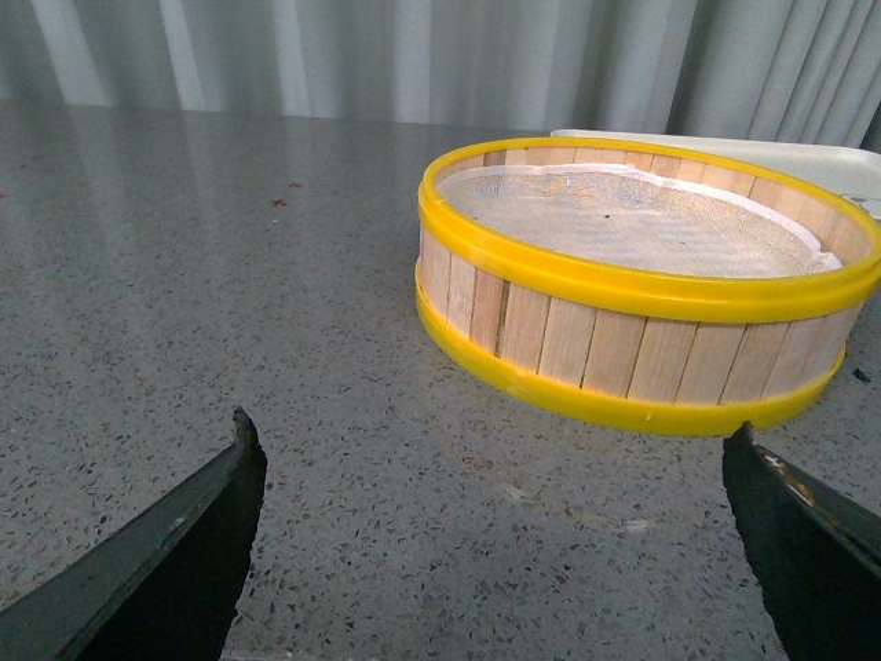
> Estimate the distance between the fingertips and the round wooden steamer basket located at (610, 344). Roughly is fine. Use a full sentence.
The distance from the fingertips to the round wooden steamer basket located at (610, 344) is 5 in.
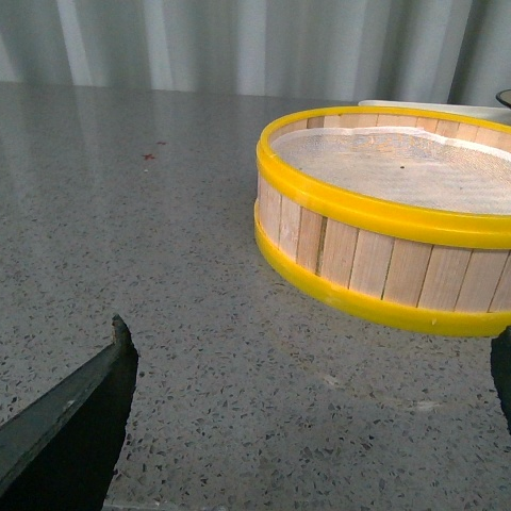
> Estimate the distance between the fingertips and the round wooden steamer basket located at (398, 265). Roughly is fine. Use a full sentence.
The distance from the fingertips to the round wooden steamer basket located at (398, 265) is 5 in.
